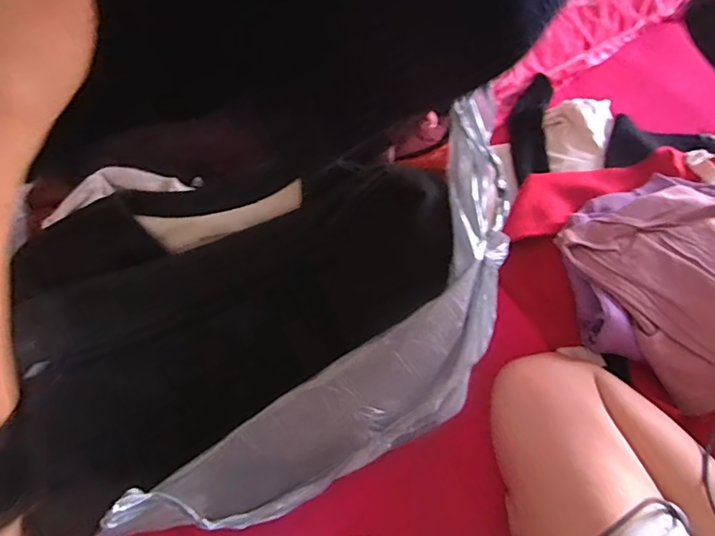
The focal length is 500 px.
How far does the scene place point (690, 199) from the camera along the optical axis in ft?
2.01

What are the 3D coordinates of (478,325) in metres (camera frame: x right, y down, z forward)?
(0.109, 0.051, 0.442)

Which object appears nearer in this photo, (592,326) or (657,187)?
(592,326)

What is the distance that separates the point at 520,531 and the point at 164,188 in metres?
0.49

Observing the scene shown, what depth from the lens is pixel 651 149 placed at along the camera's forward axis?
73.6 centimetres

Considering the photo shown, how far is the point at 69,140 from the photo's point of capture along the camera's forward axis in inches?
18.29

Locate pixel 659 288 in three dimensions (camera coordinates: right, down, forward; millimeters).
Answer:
(360, 24, 568)

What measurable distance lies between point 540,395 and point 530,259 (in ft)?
0.72

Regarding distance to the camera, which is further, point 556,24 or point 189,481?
point 556,24

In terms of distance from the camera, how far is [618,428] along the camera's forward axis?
1.687ft

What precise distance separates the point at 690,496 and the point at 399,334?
0.36 meters

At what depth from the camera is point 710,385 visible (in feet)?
1.80

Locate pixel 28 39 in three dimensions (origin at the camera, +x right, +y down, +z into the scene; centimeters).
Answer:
(-10.4, -7.3, 16.9)

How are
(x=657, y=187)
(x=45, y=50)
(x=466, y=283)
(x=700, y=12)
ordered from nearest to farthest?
(x=45, y=50) → (x=700, y=12) → (x=466, y=283) → (x=657, y=187)

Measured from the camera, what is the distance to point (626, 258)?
0.59 m

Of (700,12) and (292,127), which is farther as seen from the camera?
(292,127)

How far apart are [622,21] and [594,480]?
2.528 feet

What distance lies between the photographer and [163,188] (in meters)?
0.45

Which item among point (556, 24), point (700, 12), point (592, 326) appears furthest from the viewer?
point (556, 24)

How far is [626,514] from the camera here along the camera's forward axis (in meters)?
0.45

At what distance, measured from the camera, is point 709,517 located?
1.562ft

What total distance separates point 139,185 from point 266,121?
0.12m

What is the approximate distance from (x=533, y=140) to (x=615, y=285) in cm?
29.1
